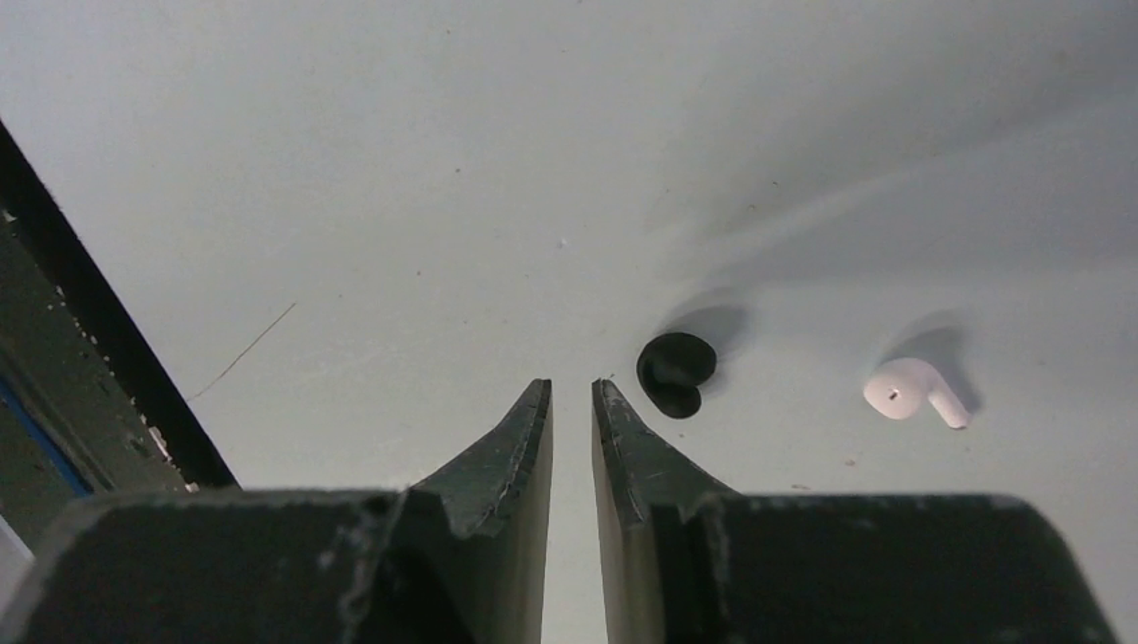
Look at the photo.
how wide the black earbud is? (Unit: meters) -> ~0.020 m
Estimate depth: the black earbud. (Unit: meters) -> ~0.172 m
